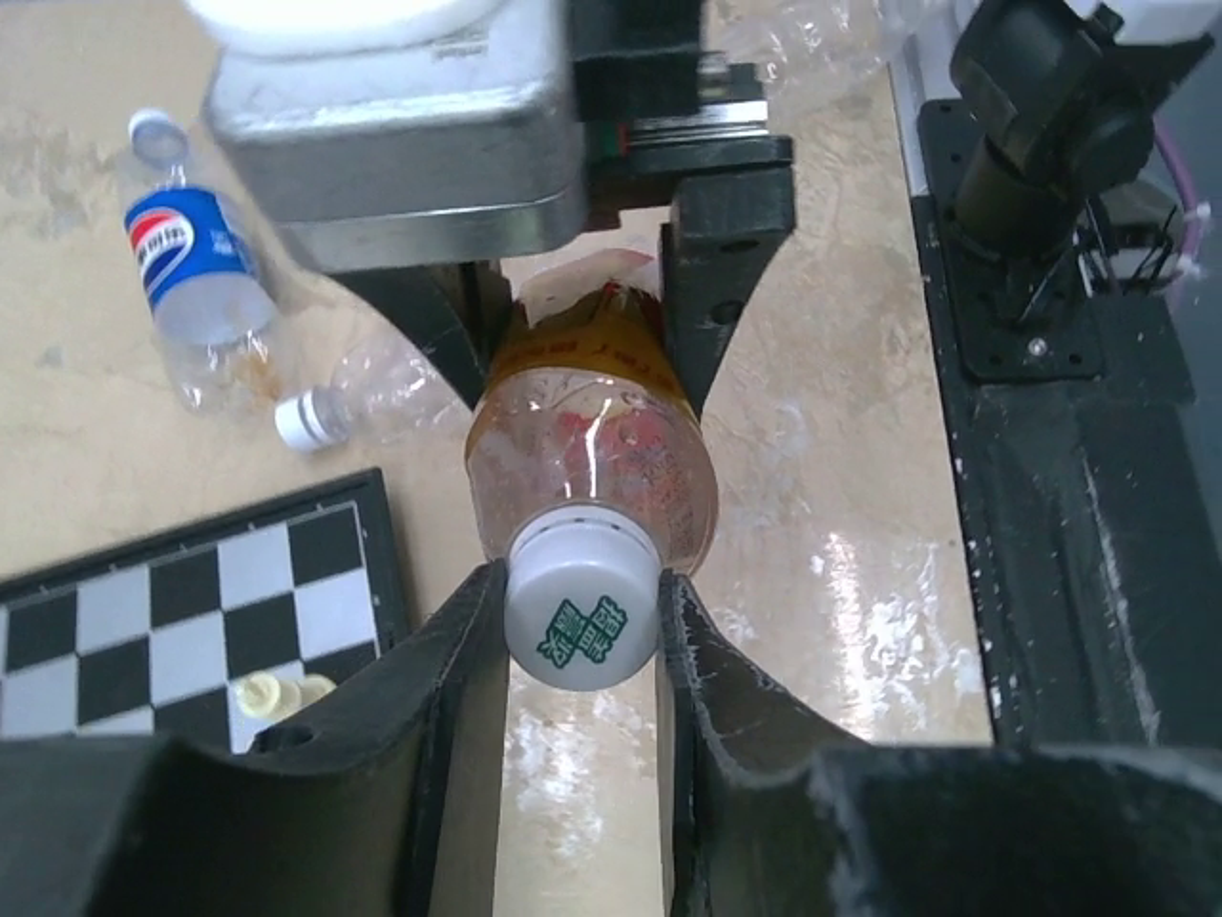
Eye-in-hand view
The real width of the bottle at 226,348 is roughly 5.8 cm.
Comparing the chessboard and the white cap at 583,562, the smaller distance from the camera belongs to the white cap.
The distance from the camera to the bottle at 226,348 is 39.7 cm.
